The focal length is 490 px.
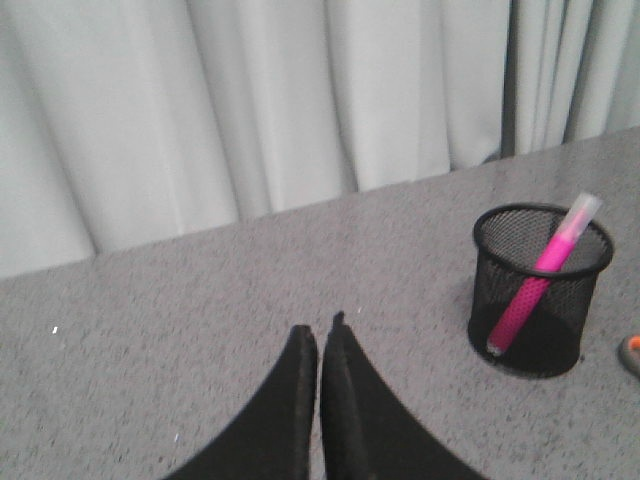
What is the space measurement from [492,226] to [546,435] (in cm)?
14.3

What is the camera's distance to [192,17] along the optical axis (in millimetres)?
478

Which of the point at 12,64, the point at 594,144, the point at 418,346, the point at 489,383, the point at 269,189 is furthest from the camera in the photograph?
the point at 594,144

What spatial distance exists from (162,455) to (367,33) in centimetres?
43.8

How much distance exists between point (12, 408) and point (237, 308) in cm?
18.3

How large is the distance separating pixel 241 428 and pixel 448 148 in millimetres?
613

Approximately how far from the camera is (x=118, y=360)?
0.404 m

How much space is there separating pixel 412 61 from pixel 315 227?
21.3 cm

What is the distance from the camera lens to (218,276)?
49.1cm

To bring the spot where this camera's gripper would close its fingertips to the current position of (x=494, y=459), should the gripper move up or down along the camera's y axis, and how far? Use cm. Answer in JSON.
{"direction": "down", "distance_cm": 11.6}

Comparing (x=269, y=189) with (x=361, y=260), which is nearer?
(x=361, y=260)

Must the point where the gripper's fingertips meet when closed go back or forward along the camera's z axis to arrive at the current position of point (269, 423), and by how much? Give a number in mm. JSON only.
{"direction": "back", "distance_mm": 44}

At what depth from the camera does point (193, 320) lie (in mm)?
438

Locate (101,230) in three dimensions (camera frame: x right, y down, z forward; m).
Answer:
(-0.248, 0.012, 0.561)

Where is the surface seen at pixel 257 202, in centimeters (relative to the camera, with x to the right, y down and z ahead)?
(-7.7, -2.2, 60.3)

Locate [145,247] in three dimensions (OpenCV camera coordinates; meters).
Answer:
(-0.193, 0.030, 0.546)

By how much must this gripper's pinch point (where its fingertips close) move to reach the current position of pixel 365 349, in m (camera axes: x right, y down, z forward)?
(0.036, 0.071, 0.280)

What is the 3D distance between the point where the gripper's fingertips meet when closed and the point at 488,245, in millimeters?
267

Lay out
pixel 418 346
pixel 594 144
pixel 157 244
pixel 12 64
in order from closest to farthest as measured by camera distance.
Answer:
pixel 418 346 → pixel 12 64 → pixel 157 244 → pixel 594 144

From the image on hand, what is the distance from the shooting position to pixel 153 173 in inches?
20.93

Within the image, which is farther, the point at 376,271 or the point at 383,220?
the point at 383,220

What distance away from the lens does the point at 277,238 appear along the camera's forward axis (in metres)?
0.543

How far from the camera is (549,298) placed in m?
0.321

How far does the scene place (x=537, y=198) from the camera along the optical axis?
580 mm

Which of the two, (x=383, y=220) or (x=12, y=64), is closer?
(x=12, y=64)

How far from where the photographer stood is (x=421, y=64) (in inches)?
21.83

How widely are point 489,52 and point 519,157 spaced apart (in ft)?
0.482
